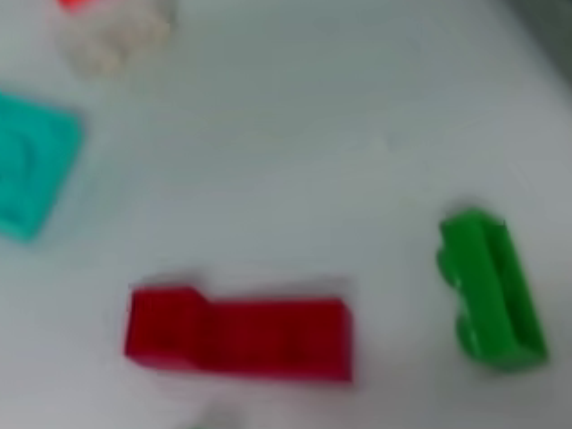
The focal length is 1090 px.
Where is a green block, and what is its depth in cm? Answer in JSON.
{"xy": [500, 330], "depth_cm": 23.2}
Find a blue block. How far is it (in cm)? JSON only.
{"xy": [2, 159], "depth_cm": 27.2}
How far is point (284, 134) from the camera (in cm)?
27.7
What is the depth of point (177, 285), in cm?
26.0
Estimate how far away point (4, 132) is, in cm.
27.6
